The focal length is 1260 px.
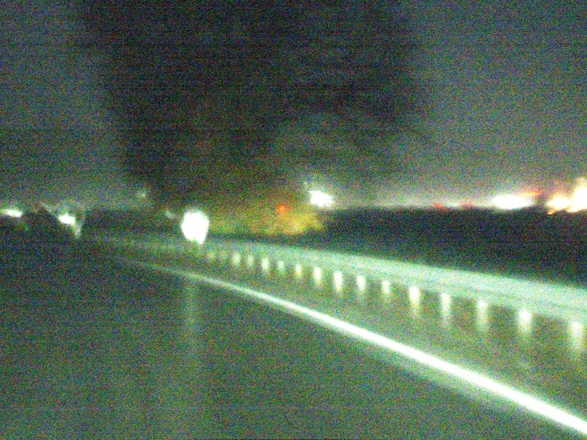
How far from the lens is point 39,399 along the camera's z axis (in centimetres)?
970

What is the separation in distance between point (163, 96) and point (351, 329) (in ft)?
114

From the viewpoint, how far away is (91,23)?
4111 cm

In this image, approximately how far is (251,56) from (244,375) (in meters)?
23.0

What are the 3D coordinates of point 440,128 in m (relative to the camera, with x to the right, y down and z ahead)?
(4.72, -2.91, 40.45)

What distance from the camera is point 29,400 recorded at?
9669 mm

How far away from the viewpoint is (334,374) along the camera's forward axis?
36.5ft

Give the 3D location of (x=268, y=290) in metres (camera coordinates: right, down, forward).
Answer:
(-0.43, 1.18, 21.39)

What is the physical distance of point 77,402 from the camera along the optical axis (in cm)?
972

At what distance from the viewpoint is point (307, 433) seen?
838 centimetres

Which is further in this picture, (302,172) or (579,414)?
(302,172)

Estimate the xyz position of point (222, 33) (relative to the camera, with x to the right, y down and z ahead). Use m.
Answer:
(-2.00, -5.19, 35.25)

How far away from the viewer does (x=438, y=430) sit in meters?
8.36

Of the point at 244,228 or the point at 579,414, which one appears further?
the point at 244,228

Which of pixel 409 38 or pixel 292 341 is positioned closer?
pixel 292 341

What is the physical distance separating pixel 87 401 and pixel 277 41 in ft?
89.3

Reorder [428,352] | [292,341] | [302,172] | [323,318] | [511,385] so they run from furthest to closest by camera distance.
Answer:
[302,172]
[323,318]
[292,341]
[428,352]
[511,385]

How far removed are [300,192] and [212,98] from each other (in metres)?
3.73

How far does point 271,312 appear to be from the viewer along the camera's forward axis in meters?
17.7

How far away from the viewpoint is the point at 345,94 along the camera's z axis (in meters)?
31.6

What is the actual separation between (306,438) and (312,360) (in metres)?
4.01

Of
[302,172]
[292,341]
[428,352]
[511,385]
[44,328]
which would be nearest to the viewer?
[511,385]

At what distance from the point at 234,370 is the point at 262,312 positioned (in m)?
6.20
